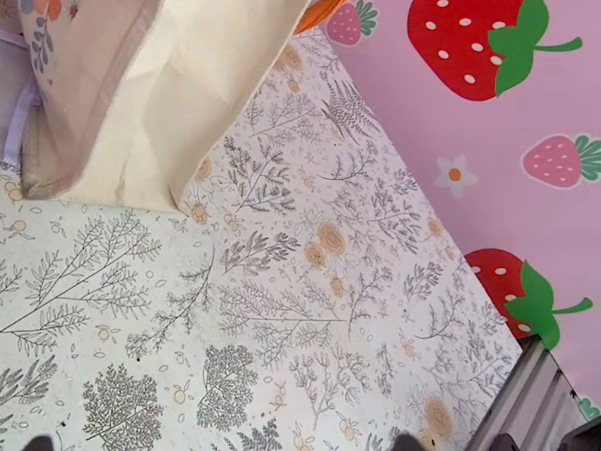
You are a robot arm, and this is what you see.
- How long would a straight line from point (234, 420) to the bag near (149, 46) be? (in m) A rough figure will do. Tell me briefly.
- I'd say 0.27 m.
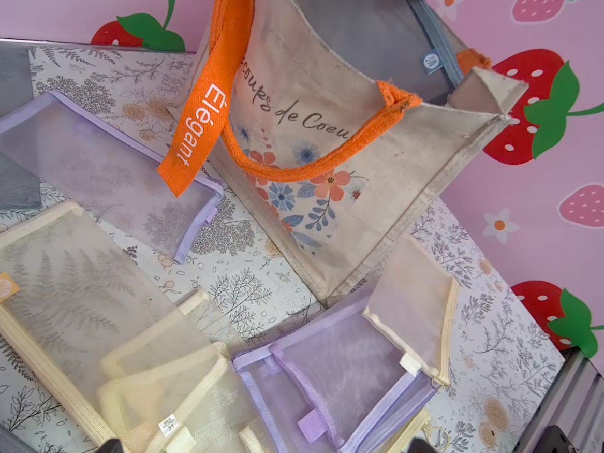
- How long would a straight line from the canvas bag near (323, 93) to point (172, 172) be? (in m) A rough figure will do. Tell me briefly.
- I'd say 0.17 m.
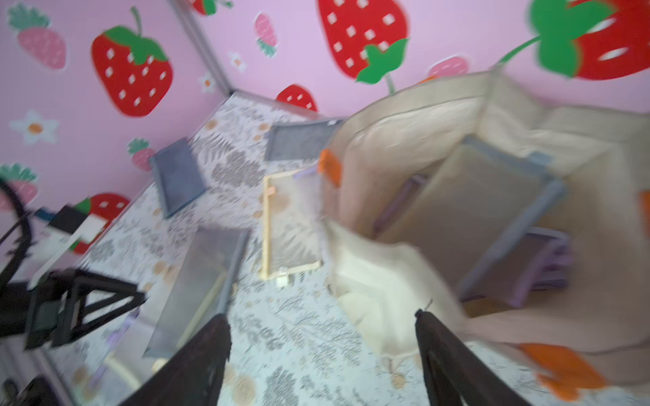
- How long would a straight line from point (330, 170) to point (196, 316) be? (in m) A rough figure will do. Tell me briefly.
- I'd say 0.38 m.
